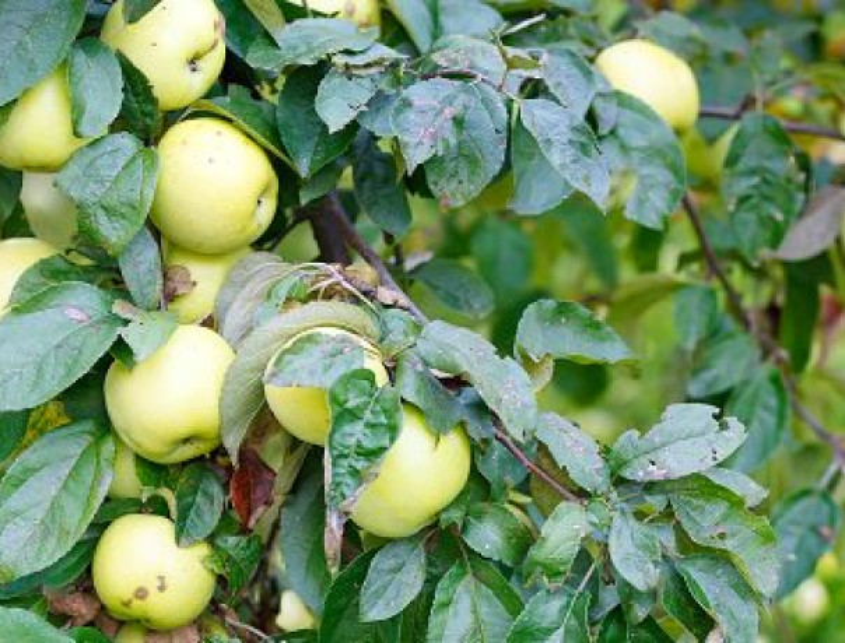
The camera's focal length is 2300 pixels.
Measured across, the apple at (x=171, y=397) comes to 67mm.
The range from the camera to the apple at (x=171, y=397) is 1237mm.
